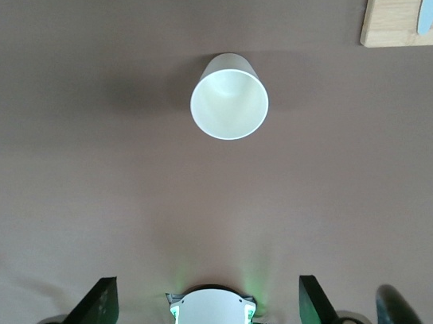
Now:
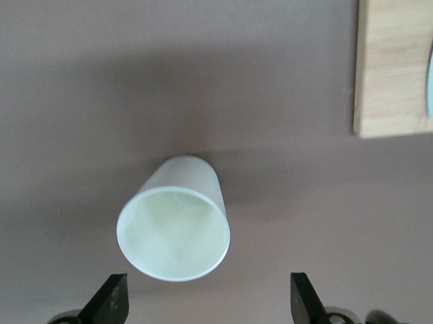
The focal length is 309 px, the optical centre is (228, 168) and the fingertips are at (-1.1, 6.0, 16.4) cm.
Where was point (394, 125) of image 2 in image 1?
[390, 39]
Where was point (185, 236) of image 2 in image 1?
[229, 113]
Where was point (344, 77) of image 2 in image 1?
out of view
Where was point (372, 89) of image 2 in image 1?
[379, 8]
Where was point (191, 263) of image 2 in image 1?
[233, 130]
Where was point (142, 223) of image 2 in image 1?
[201, 100]
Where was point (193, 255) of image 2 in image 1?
[235, 125]
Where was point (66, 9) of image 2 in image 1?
out of view
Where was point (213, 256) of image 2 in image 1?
[250, 126]
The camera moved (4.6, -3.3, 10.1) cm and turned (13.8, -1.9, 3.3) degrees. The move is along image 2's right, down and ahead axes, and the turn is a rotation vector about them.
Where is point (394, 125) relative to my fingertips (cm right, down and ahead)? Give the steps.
In image 1: (390, 39)
Lens distortion: small, but there's too little parallax to triangulate reliably
Estimated depth: about 24.5 cm
Right of the camera: about 13.3 cm
Down from the camera: about -3.5 cm
Offset = (right, down, depth) - fingertips = (13.3, -3.5, 24.5) - (-1.1, 6.0, 16.4) = (14.4, -9.5, 8.1) cm
Between the fingers? no
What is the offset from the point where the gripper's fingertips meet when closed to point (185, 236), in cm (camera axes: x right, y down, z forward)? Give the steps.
In image 1: (229, 113)
Lens distortion: small
With the camera's turn undone = (229, 113) rotated by (-13.8, 1.9, -3.3) degrees = (238, 188)
Parallax in x = 238 - 185 = 53 px
Pixels from centre = 238 - 228 = 10 px
Depth = (focal length * move right - pixels from centre * move ahead) / parallax = (309 * 4.6 - 10 * 10.1) / 53 = (1421.4 - 101) / 53 = 1320.4 / 53 = 24.9 cm
Right of the camera = (x - centre x) * depth / focal length = (185 - 228) * 24.9 / 309 = -3.5 cm
Down from the camera = (y - centre y) * depth / focal length = (236 - 168) * 24.9 / 309 = 5.5 cm
Offset = (right, down, depth) - fingertips = (-3.5, 5.5, 24.9) - (-1.1, 6.0, 16.4) = (-2.4, -0.5, 8.5) cm
Between the fingers? no
